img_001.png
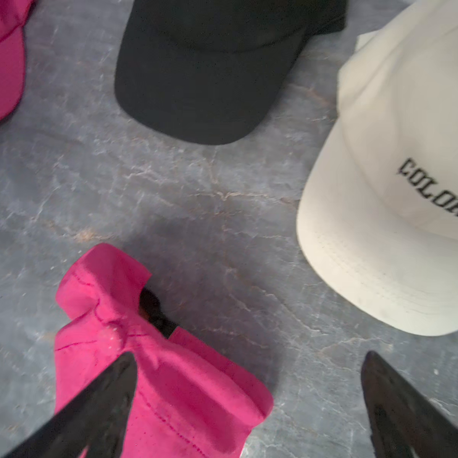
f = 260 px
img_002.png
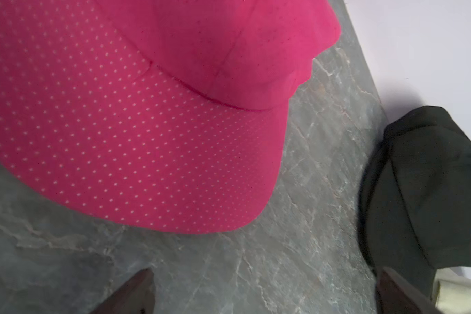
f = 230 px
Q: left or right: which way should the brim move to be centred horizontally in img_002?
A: Right
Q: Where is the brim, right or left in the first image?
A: Right
